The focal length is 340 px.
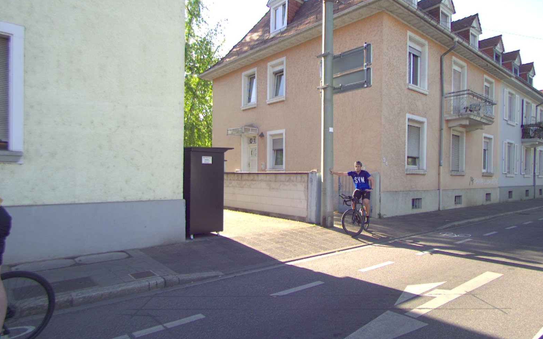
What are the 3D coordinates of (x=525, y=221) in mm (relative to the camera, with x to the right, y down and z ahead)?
(8987, 1781, 12112)

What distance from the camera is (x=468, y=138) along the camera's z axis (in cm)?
1719

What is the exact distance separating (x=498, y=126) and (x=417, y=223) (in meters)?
13.1

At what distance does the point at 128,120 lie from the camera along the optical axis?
21.3 feet

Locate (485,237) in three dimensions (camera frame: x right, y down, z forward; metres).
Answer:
(5.45, 1.69, 8.72)

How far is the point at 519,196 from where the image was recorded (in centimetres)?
2266

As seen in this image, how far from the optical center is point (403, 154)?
1311 cm

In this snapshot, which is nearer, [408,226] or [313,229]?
[313,229]

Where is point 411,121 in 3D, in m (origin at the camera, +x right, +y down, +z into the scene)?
(5.65, -1.85, 13.84)

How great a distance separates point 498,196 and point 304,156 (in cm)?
1290

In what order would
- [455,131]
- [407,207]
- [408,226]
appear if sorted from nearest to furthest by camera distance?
1. [408,226]
2. [407,207]
3. [455,131]

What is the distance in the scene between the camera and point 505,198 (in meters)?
20.8

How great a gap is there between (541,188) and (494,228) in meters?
21.1

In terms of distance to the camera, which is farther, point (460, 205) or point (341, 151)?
point (460, 205)

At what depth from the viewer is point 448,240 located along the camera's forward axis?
8391 mm

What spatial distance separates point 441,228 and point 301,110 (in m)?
7.46

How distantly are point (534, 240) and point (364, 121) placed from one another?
6.28 metres

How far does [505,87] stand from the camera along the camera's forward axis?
20.9 metres

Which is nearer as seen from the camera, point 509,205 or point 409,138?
point 409,138

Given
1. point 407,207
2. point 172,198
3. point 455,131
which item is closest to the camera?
point 172,198

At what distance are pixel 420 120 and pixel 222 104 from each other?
10978mm

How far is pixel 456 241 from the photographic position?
8.27 m

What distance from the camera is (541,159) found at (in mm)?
26282
